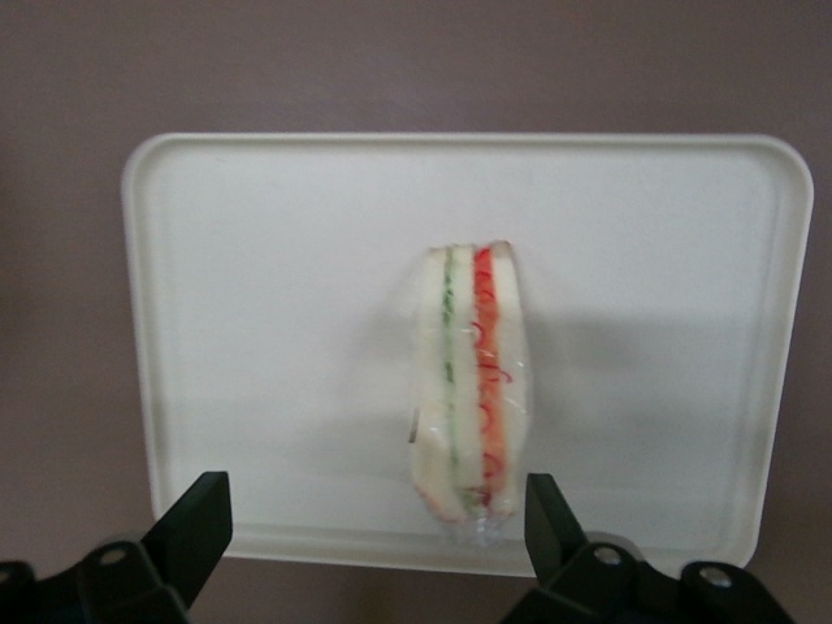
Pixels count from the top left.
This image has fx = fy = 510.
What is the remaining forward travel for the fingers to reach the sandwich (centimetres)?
about 6.9 centimeters
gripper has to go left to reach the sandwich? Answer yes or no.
no
